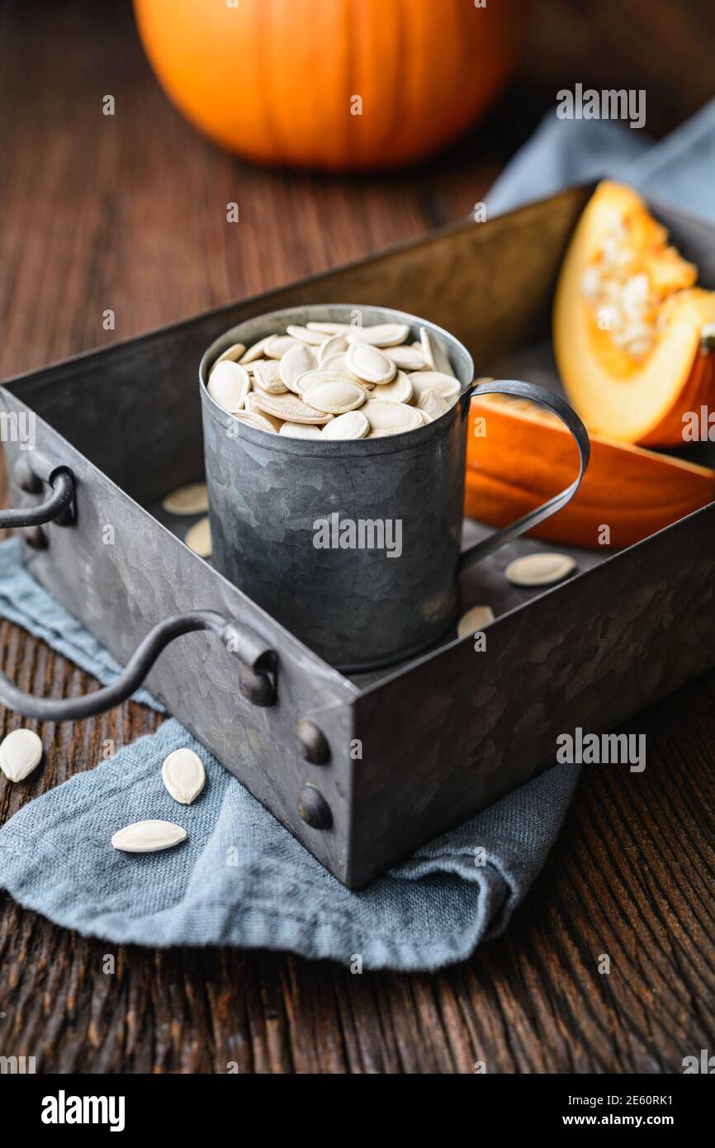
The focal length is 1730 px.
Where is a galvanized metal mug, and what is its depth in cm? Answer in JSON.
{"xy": [353, 511], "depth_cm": 45.8}
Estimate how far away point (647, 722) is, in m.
0.50
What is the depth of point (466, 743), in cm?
43.8
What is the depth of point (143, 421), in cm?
54.9
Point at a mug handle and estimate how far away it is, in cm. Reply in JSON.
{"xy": [558, 498], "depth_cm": 48.2}
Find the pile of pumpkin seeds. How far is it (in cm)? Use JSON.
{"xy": [336, 382], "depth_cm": 47.2}
